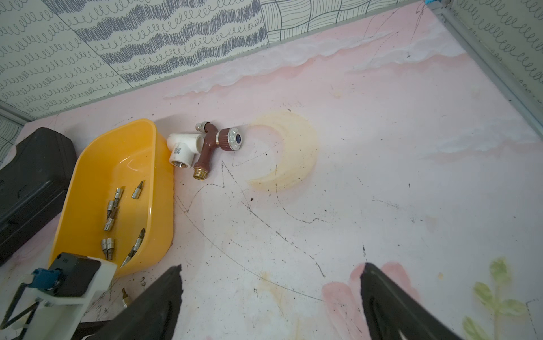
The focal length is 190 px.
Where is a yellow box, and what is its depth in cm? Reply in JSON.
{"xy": [125, 157], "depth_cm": 40.0}
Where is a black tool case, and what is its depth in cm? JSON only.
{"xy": [53, 158], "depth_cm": 38.0}
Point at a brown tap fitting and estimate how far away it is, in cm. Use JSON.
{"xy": [225, 138], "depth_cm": 32.1}
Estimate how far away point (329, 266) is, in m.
0.241
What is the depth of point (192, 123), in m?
0.409
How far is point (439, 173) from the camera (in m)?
0.255
